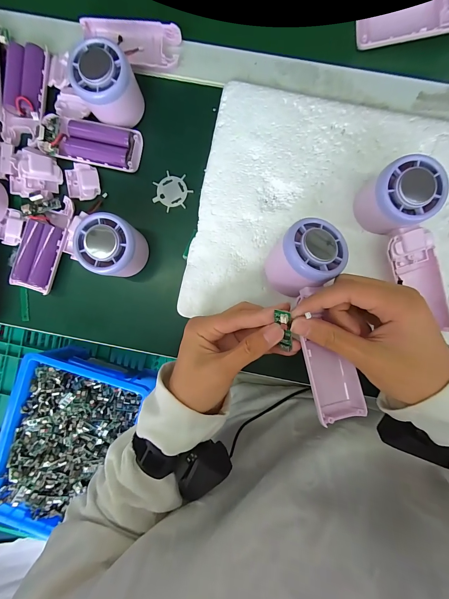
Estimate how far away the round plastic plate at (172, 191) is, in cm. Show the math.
Endpoints: (167, 170), (167, 213)
Physical size: about 4.6 cm
Size in the image = 213 - 170 = 43 px
Focal length: about 280 px
Depth = focal length * physical size / size in the image = 280 * 4.6 / 43 = 30.0 cm
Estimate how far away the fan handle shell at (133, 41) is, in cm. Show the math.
Endpoints: (82, 29), (182, 41)
Physical size: about 10.6 cm
Size in the image = sqrt((182 - 82)^2 + (41 - 29)^2) = 101 px
Depth = focal length * physical size / size in the image = 280 * 10.6 / 101 = 29.4 cm
